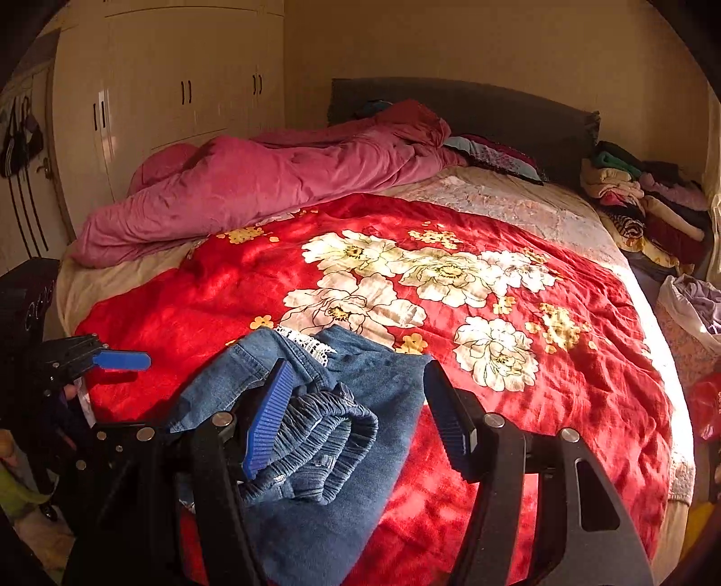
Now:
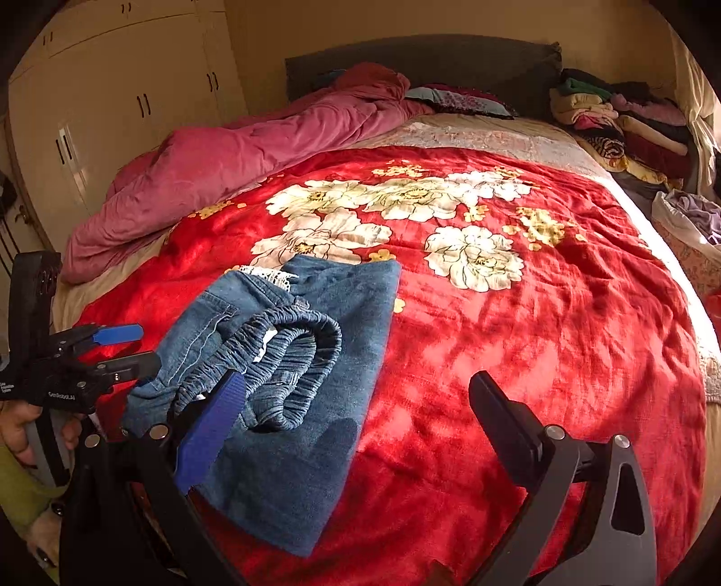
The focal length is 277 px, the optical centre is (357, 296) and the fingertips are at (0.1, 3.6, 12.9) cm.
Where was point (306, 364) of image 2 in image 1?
[341, 447]
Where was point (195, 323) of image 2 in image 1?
[230, 383]
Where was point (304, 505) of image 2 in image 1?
[330, 566]
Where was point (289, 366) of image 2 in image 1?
[327, 450]
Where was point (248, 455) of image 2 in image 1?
[281, 520]
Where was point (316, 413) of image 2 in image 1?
[347, 493]
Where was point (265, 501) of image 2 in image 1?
[295, 560]
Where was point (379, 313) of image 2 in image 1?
[412, 408]
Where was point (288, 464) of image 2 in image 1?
[320, 533]
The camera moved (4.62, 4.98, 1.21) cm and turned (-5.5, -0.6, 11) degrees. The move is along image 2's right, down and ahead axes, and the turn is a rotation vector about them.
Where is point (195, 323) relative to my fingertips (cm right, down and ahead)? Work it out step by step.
Same point in image 1: (230, 383)
Lens distortion: too large to triangulate
Depth ≈ 20.8 cm
Right of the camera ≈ -13.9 cm
Down from the camera ≈ 2.3 cm
From the fingertips = (right, down, depth) − fingertips = (-13.9, 2.3, 20.8) − (0.1, 3.6, 12.9) = (-14.0, -1.3, 7.9) cm
Between the fingers? no
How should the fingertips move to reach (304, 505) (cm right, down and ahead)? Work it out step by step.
Same point in image 1: (330, 566)
Lens distortion: too large to triangulate
Depth ≈ 12.3 cm
Right of the camera ≈ -3.1 cm
Down from the camera ≈ 11.9 cm
From the fingertips = (right, down, depth) − fingertips = (-3.1, 11.9, 12.3) − (0.1, 3.6, 12.9) = (-3.2, 8.3, -0.6) cm
Between the fingers? no
